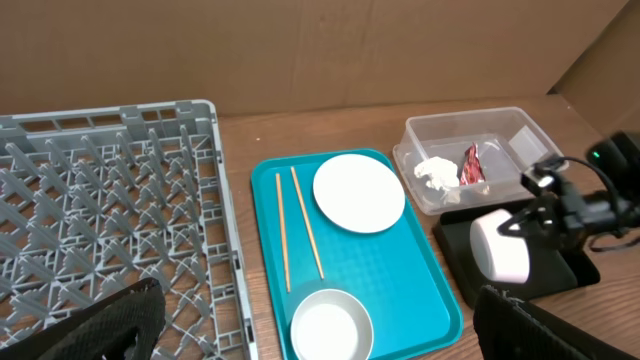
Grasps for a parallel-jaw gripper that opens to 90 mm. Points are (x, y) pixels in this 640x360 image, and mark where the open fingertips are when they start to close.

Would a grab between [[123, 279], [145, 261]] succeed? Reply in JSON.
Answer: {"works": false, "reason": "misses"}

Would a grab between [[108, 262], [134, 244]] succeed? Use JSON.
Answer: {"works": true}

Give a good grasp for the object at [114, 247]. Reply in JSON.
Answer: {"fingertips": [[112, 264], [135, 248]]}

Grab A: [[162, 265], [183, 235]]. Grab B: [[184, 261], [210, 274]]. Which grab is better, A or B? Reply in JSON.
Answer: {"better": "B", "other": "misses"}

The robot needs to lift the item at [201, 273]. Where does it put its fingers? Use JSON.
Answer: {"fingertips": [[181, 260], [213, 277]]}

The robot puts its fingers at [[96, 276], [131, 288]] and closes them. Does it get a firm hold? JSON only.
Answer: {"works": true}

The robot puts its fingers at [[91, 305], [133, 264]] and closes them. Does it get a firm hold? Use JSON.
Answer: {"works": false, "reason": "blocked"}

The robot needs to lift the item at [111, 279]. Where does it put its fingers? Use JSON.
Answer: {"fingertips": [[103, 277], [123, 289]]}

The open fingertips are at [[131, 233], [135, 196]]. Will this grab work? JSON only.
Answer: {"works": false, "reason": "finger_hits_object"}

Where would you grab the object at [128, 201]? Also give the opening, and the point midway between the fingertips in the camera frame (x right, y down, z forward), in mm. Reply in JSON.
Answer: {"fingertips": [[114, 203], [135, 192]], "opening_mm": 37, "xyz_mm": [-337, 31, 556]}

